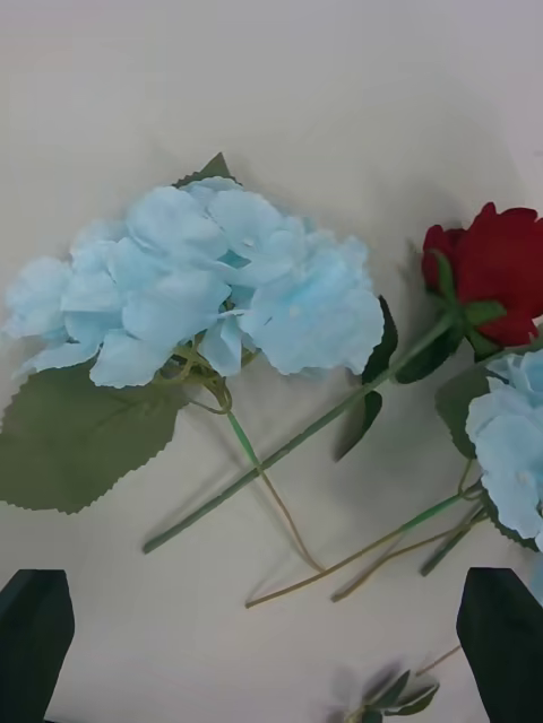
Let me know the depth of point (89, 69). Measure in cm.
~19 cm
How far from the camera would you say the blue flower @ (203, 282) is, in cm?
~15 cm
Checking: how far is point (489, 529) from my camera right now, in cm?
~42 cm
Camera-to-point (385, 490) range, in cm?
~35 cm
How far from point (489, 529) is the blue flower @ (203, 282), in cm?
~40 cm
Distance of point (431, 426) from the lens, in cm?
~34 cm
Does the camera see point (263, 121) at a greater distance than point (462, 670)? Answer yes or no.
no
